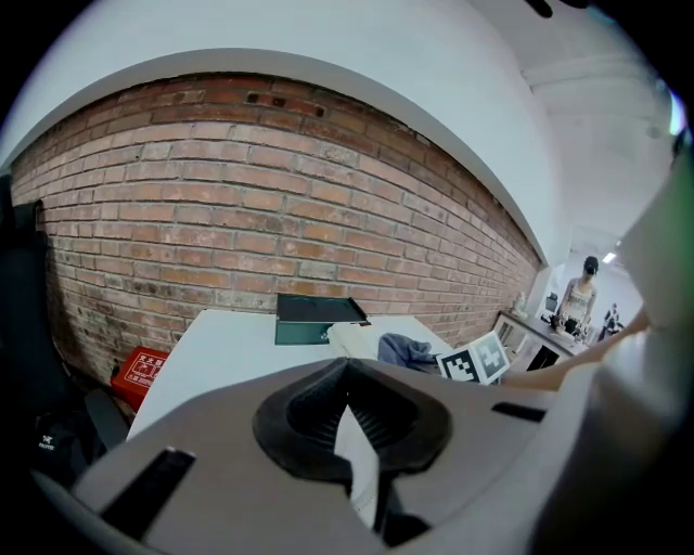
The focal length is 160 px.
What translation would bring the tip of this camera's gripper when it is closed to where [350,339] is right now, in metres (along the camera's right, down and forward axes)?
(0.000, 0.082, 0.229)

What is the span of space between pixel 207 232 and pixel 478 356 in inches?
24.98

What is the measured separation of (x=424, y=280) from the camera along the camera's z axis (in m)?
0.666

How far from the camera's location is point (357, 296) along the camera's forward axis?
0.577 metres

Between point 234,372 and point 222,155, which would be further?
point 222,155

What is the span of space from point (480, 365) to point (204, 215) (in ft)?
2.161

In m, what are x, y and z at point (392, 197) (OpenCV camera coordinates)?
(0.149, -0.264, 0.502)

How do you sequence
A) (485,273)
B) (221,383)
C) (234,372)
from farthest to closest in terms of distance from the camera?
(485,273)
(234,372)
(221,383)

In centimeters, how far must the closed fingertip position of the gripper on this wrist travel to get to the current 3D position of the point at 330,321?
31.4

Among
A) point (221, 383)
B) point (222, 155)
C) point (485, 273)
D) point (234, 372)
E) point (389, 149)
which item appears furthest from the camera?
point (485, 273)

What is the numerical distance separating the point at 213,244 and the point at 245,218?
11.9cm

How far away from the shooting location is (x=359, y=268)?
54.5 cm

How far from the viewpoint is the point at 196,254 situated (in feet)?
1.195

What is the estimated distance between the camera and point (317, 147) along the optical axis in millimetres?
384

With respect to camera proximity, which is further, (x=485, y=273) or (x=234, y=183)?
(x=485, y=273)

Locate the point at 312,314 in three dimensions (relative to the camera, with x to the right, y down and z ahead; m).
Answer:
(-0.091, 0.100, 0.424)

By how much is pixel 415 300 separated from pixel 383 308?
6.61 inches

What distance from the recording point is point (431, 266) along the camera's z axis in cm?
65.3

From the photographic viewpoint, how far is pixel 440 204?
0.573 meters

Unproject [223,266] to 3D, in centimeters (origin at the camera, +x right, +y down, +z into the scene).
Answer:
(-35.1, -3.2, 40.3)

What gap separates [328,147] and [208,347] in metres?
0.602

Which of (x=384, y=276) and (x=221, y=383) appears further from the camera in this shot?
(x=384, y=276)

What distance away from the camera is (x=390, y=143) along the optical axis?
0.438m

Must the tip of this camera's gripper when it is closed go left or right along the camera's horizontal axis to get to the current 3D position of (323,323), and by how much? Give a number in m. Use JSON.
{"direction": "left", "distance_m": 0.067}

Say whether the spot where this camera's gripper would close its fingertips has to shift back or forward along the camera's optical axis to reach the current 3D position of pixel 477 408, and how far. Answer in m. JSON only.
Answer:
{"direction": "back", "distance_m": 0.064}

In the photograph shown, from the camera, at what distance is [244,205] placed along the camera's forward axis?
0.375 meters

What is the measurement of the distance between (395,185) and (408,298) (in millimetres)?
444
